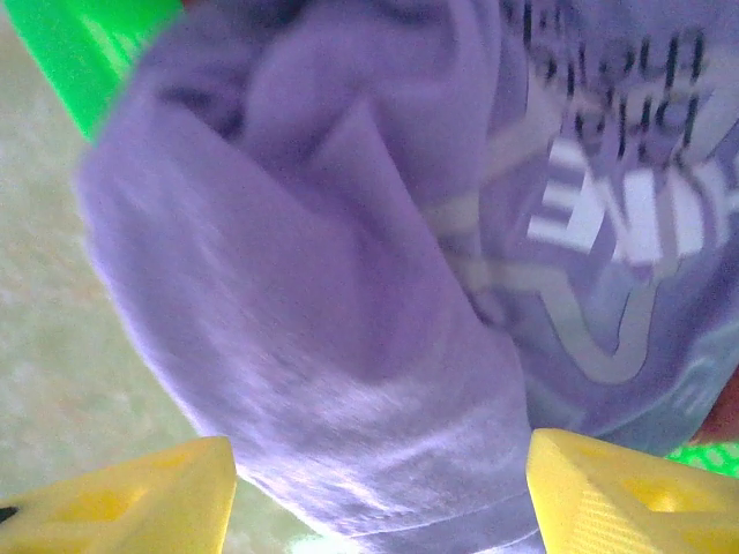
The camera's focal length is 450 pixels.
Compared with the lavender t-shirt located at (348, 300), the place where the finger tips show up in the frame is lower.
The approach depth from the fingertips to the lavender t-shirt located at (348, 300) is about 3.2 centimeters.
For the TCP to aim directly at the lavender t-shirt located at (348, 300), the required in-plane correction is 0.8 centimeters to the left and 1.9 centimeters up.
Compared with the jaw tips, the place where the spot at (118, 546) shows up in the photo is lower.
